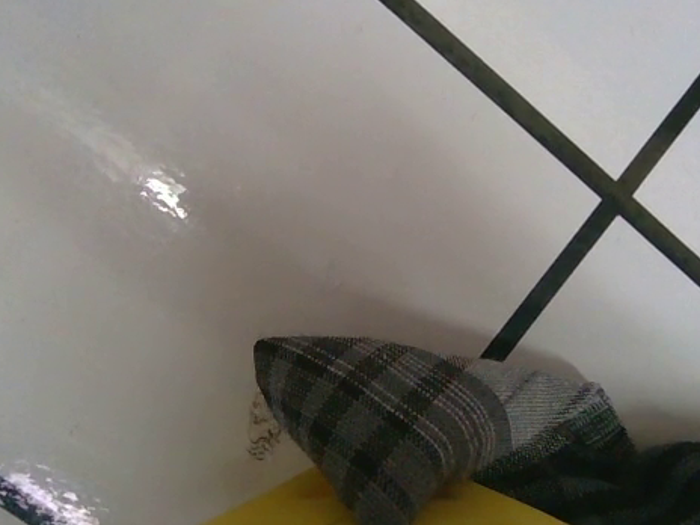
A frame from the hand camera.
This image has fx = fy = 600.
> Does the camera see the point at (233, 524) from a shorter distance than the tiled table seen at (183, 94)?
yes
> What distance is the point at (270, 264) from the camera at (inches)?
It's 3.8 in away.
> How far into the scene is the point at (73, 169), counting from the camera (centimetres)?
That's 9.2 cm.
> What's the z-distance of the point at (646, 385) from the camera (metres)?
About 0.104 m from the camera.
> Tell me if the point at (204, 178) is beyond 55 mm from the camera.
yes
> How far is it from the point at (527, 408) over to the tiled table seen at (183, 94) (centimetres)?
It's about 7.4 cm.
